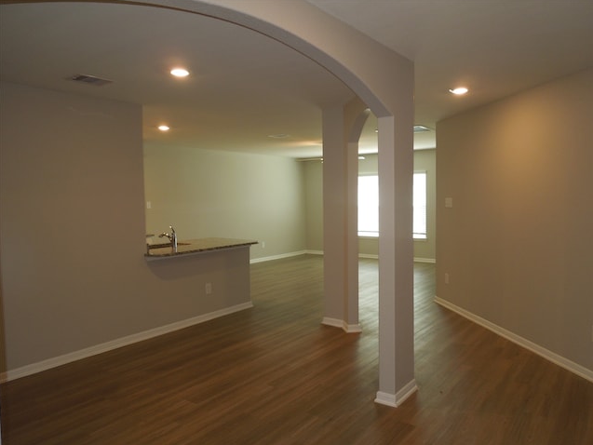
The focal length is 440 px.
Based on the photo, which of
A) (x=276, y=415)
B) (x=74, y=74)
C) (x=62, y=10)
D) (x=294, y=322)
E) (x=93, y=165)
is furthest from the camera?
(x=294, y=322)

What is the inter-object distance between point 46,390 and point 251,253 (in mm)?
6382

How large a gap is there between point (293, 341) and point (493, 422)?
2046 mm

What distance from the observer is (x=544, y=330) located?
389 cm

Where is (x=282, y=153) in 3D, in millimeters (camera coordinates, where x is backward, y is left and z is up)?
(-9468, 302, 1499)

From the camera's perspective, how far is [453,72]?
3.46 metres

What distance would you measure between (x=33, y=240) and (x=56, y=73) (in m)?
1.41

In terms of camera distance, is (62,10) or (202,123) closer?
(62,10)

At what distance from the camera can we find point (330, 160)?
4747 millimetres

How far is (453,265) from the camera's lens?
5.46 m

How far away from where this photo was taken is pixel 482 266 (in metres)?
4.84

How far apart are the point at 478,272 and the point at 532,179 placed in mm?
1331

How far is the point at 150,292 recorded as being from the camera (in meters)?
4.59

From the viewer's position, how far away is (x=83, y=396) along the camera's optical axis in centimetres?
324

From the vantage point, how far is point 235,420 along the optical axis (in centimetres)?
284

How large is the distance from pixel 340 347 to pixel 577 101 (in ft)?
9.49

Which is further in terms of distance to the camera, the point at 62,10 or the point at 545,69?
the point at 545,69

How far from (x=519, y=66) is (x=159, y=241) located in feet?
20.2

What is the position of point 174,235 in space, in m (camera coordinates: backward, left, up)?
(-5.05, 1.41, -0.16)

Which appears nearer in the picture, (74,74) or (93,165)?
(74,74)

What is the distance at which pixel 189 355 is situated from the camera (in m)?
4.05

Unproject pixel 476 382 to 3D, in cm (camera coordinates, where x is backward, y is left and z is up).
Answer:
(-334, -137, -122)

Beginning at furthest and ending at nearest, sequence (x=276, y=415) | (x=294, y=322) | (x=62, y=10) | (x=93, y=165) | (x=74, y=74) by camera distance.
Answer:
(x=294, y=322) → (x=93, y=165) → (x=74, y=74) → (x=276, y=415) → (x=62, y=10)
